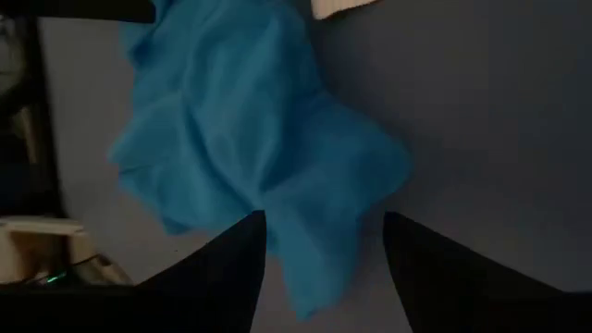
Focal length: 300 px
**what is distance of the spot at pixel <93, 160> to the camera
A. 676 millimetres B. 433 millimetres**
B

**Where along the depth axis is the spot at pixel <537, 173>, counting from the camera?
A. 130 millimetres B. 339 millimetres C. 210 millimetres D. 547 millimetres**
A

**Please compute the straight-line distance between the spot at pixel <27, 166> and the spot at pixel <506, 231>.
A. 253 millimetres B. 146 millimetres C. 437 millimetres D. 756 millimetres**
D

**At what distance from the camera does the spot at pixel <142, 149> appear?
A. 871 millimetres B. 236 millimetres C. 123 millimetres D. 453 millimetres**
B

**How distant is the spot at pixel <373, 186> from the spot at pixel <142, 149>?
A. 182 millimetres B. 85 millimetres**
A

